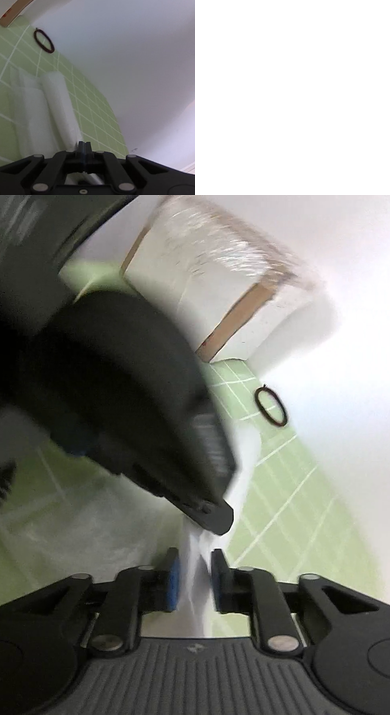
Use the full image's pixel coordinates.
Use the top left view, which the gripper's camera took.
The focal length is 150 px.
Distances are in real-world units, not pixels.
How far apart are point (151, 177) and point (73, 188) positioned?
3.7cm

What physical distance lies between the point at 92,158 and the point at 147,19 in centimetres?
40.0

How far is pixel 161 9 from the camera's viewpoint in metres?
0.34

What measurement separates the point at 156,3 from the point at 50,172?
0.45 meters

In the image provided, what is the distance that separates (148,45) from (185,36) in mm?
147

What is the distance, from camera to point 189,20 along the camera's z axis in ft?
1.16

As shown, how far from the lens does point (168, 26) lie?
371mm

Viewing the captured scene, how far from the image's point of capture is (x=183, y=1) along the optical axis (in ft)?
1.03

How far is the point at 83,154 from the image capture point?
0.343 feet

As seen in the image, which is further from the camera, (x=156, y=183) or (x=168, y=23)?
(x=168, y=23)

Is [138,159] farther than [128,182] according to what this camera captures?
Yes

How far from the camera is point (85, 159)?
0.10 metres

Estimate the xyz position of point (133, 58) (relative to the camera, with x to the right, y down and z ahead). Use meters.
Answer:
(0.112, -0.120, 0.436)

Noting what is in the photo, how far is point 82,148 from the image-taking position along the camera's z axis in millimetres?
115

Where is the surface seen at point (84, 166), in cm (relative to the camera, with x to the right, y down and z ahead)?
(-0.8, 4.8, 9.4)

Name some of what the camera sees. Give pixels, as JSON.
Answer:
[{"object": "translucent white shopping bag", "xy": [42, 110]}, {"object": "dark hair tie", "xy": [44, 41]}]

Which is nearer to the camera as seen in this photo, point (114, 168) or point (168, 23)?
point (114, 168)

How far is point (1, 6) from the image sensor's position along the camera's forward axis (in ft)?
0.59
